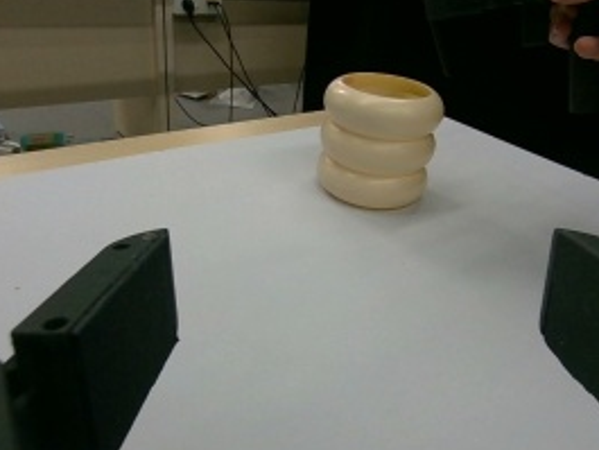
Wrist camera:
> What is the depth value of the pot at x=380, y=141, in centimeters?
40.0cm
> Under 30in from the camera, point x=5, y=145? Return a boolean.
false
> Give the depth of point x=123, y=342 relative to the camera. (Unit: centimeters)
7.8cm
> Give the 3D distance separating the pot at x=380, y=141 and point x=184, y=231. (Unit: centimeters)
17.3cm
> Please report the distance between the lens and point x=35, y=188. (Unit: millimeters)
418mm
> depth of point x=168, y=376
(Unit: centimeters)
25.8cm
